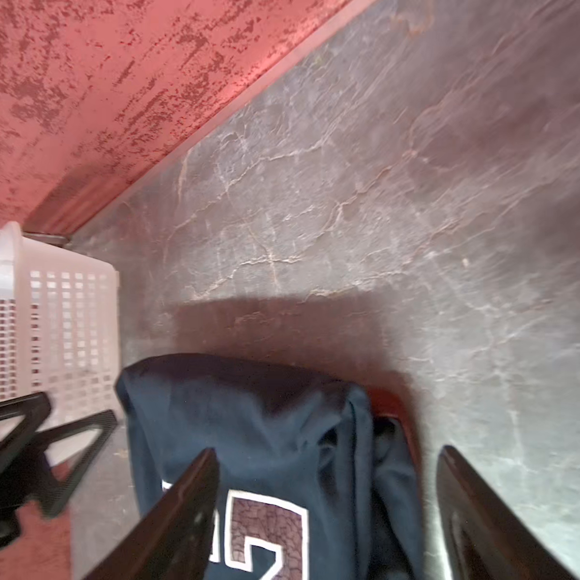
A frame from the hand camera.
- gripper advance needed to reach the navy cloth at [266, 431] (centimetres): 6.7
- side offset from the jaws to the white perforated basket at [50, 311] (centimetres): 28.9 to the left
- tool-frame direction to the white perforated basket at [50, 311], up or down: down
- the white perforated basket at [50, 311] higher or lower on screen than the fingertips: higher
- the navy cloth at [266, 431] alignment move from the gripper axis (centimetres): 3.0 to the left and 6.4 down
